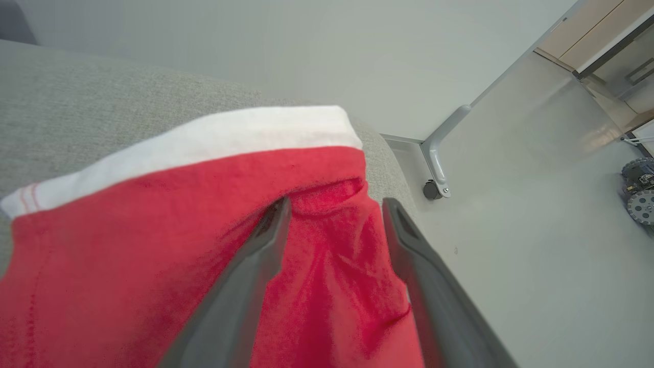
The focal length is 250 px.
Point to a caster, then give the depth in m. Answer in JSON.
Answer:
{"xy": [431, 189], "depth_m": 0.827}

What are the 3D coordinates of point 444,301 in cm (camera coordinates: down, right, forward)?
(3.1, 3.0, 6.4)

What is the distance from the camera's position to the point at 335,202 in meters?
0.111

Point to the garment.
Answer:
[154, 255]

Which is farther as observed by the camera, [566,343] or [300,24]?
[566,343]

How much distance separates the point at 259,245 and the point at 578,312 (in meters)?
1.124

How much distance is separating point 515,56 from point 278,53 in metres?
0.542

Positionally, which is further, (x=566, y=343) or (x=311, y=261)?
(x=566, y=343)

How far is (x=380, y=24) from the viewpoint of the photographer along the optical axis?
0.467 m

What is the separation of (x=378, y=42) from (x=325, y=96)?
0.534ft

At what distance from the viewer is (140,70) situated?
7.78 inches

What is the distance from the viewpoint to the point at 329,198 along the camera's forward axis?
111mm

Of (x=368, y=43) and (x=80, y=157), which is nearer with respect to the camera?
(x=80, y=157)

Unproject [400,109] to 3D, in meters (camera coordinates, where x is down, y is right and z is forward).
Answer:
(-0.197, 0.194, 0.667)

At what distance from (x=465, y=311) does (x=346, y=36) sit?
52.0cm

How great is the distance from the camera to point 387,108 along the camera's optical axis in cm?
66.0

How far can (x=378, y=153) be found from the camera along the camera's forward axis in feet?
0.890

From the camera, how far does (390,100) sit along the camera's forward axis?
2.085 feet

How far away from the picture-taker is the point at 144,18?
0.395 metres

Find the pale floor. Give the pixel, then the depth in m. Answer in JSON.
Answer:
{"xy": [536, 280], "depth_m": 0.781}
